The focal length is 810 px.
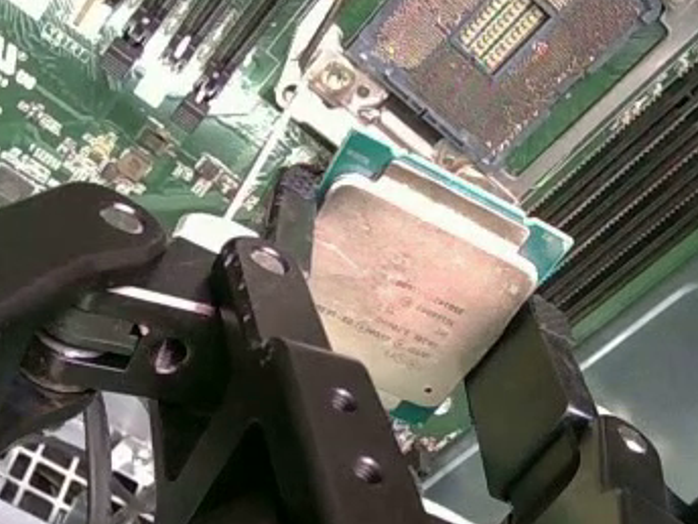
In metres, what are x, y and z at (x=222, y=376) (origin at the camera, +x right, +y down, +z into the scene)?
(-0.018, 0.017, 0.115)

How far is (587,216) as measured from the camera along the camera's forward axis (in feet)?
0.741

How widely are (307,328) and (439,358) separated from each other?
0.059 metres

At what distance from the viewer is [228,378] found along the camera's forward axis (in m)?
0.115

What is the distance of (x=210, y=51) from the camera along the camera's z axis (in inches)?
8.02

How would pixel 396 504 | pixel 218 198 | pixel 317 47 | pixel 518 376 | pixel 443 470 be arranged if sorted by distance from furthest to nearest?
pixel 443 470 → pixel 218 198 → pixel 317 47 → pixel 518 376 → pixel 396 504

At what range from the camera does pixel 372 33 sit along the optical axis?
20.0 cm

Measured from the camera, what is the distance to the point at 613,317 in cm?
24.4

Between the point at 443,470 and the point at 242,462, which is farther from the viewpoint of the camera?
the point at 443,470

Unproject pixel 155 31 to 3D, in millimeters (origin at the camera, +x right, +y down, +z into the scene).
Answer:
(-47, -56, 200)

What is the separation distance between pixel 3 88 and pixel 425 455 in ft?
0.573

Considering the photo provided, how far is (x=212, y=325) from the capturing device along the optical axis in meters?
0.113

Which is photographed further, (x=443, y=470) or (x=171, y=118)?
(x=443, y=470)

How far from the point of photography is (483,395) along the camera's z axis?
0.502 ft

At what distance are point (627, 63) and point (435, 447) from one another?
0.142m

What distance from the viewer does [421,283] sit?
149mm

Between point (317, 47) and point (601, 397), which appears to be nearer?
point (317, 47)

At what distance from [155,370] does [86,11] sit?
0.121 m

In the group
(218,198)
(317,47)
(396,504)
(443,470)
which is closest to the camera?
(396,504)

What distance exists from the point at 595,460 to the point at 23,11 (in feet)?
0.564

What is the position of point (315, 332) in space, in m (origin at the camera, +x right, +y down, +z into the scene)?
(-0.004, 0.009, 0.105)

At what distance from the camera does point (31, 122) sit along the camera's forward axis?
8.58 inches

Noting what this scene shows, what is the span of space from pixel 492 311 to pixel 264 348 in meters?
0.067
